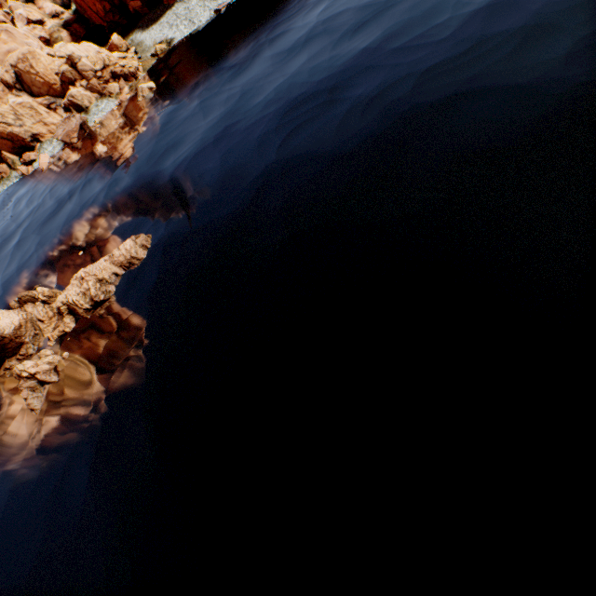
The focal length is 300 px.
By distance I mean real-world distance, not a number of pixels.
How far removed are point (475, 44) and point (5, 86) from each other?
2060 inches

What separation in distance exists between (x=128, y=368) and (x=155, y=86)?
35.3 m

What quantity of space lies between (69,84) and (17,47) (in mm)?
8090

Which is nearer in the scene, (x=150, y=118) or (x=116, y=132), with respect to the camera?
(x=150, y=118)

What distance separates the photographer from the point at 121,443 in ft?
33.4

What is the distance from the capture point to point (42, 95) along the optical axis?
125 ft

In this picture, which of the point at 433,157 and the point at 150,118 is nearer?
the point at 433,157

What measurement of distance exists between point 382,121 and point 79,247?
20.0 m

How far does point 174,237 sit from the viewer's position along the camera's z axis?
15.4m

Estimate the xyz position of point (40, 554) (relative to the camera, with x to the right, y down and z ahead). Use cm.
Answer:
(-811, 808, 938)

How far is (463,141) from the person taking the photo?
10570 millimetres

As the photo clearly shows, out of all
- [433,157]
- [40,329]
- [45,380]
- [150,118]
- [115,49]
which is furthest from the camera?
[115,49]

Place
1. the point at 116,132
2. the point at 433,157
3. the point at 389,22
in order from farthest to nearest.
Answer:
1. the point at 116,132
2. the point at 389,22
3. the point at 433,157

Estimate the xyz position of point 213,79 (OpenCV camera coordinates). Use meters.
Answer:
(-7.30, -18.92, 25.81)

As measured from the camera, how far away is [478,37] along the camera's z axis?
43.1 ft

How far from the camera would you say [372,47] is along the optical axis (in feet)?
54.8

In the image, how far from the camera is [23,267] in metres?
22.5

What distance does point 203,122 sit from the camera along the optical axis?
21891mm

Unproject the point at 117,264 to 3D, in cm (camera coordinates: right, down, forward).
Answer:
(-958, -181, 1584)

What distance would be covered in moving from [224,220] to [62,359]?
33.4ft

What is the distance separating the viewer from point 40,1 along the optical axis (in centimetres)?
6500

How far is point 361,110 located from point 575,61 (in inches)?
300
